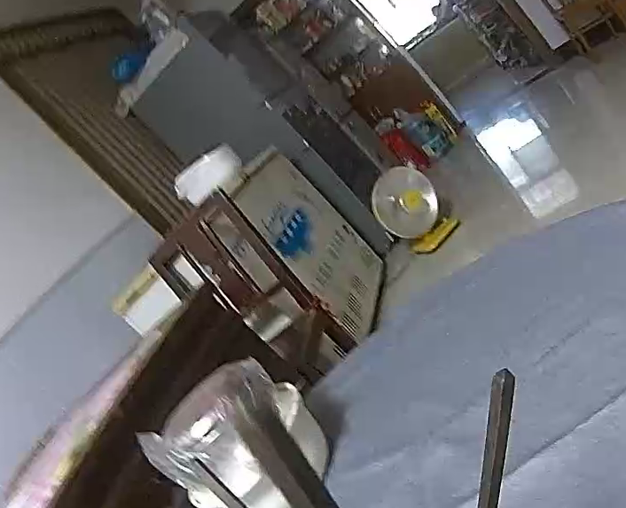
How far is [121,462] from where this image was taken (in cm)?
71.3

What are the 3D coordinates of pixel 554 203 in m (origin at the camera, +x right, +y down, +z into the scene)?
(1.033, -0.260, 2.216)

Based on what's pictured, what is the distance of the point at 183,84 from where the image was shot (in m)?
2.943

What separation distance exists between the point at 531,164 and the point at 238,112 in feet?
5.234

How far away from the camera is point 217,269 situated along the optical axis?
5.871 feet

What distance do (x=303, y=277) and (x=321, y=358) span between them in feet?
1.922

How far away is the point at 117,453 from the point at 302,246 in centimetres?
166.6

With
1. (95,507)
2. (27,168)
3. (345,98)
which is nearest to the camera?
(95,507)

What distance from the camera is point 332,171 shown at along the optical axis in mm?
3017

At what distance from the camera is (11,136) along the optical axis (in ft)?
7.618

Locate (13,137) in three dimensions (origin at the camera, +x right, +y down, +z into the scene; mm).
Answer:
(-1424, -638, 2330)

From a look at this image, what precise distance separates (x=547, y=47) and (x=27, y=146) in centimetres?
380.4

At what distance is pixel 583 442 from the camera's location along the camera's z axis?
0.360m

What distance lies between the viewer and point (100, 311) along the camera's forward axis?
2135 mm

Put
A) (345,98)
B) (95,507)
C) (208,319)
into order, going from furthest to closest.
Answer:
(345,98) → (208,319) → (95,507)

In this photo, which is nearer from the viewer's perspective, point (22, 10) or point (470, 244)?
point (470, 244)

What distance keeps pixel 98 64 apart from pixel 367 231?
202.4 centimetres

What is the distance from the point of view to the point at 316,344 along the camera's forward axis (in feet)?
5.364

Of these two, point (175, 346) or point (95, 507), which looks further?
point (175, 346)

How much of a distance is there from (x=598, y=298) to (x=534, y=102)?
11.947 ft

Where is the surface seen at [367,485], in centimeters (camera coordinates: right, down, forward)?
(5.5, 23.2, 51.4)

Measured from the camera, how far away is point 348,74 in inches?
176.49

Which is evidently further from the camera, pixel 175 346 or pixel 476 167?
pixel 476 167
